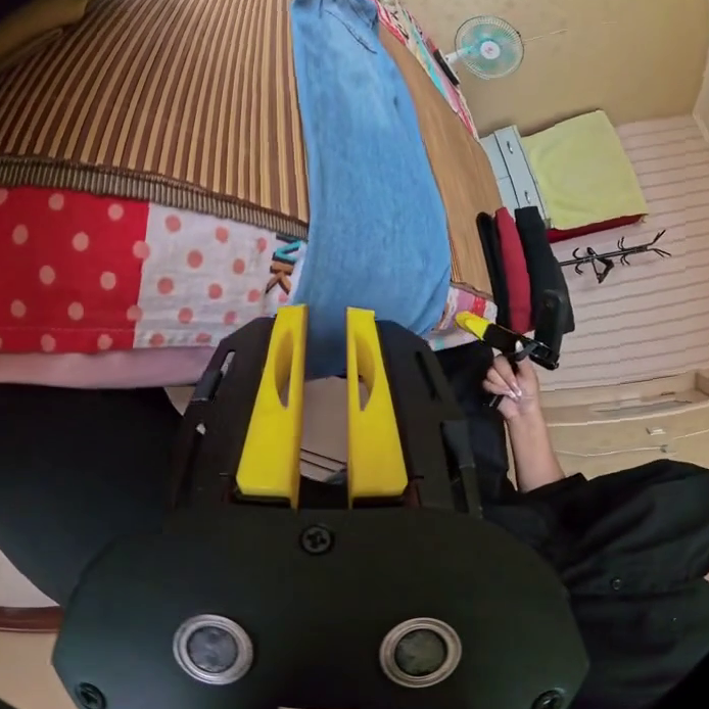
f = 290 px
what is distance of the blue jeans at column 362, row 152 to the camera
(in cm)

I'd estimate 32.0 cm.

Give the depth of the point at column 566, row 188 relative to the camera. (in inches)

It's about 75.9 in away.

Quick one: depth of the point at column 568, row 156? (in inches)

Roughly 71.9 in from the viewpoint.

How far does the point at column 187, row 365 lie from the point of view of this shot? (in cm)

It's roughly 21.0 cm from the lens.

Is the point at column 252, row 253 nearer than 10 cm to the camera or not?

No.

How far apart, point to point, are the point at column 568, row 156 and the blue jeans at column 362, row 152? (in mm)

Looks like 2904 mm.

